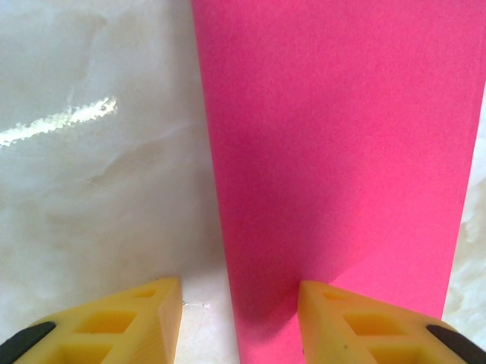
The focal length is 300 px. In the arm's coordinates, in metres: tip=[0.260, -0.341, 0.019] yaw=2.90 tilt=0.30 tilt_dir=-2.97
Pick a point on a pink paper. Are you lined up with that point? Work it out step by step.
Pink paper: pixel (343, 104)
Spot straight below the gripper: (238, 288)
Offset right in the picture: about 0.030 m
Offset up in the picture: about 0.058 m
Picture right, in the arm's axes = (cos(yaw), sin(yaw)) = (cos(2.90), sin(2.90)) = (-0.971, 0.239)
Picture up, in the arm's axes = (-sin(yaw), cos(yaw)) = (-0.239, -0.971)
Move = offset right * picture right + offset up * picture up = 0.030 * (-0.971, 0.239) + 0.058 * (-0.239, -0.971) = (-0.043, -0.049) m
Target = tip + move = (0.260, -0.341) + (-0.043, -0.049) = (0.217, -0.390) m
Length of the move = sqrt((-0.043)^2 + (-0.049)^2) = 0.065 m
Lined up (within 0.02 m)? 0.065 >= 0.02, so no
